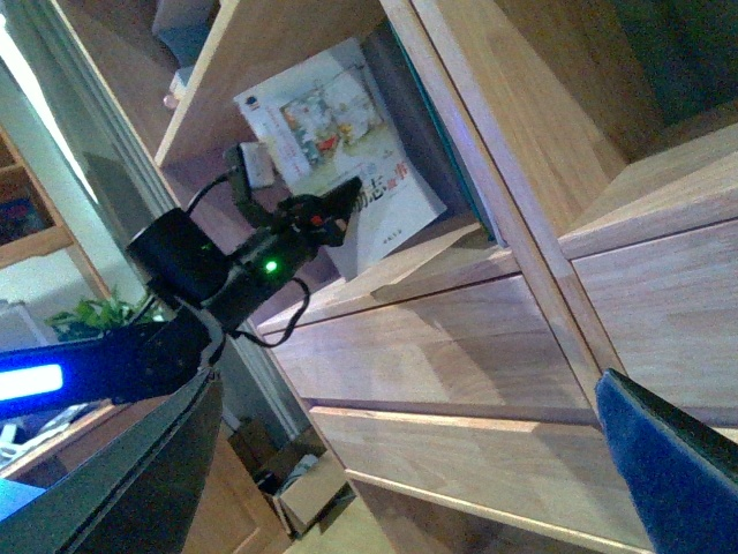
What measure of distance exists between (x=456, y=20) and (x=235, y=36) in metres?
0.267

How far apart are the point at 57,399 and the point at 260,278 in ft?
0.553

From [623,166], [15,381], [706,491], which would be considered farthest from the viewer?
[623,166]

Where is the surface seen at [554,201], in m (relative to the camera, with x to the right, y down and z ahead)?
(0.139, -0.061, 0.343)

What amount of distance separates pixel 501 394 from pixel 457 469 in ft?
0.629

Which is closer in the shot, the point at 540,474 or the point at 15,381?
the point at 15,381

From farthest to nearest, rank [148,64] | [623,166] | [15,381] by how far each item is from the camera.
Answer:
[148,64] → [623,166] → [15,381]

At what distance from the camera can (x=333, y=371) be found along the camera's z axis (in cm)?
72.6

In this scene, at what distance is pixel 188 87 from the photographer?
559mm

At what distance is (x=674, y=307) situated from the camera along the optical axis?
0.303 m

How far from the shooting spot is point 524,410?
0.469m

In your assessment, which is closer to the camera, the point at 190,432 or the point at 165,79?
the point at 190,432

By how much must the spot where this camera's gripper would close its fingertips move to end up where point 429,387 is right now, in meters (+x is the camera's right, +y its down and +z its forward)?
(0.066, 0.105, 0.458)

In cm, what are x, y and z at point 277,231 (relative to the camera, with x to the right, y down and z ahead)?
(-8.2, -4.6, 41.3)

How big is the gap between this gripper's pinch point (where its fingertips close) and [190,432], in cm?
4.4

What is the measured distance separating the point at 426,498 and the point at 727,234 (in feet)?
1.988

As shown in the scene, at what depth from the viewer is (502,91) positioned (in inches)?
13.16

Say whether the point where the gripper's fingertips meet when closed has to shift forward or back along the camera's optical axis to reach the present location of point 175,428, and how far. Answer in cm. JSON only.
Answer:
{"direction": "back", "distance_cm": 2.1}

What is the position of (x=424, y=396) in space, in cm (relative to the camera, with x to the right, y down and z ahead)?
(7.0, 14.3, 57.6)

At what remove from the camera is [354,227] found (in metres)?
0.505

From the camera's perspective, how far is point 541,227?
0.339m

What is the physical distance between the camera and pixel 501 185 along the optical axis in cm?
33.9

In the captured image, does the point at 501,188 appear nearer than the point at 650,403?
No

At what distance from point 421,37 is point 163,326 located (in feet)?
0.950

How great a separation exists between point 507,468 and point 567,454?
10.0 cm

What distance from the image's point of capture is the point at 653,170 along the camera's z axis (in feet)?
1.240

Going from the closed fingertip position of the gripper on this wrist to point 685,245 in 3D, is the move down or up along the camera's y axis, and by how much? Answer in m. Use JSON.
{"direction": "up", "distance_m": 0.045}
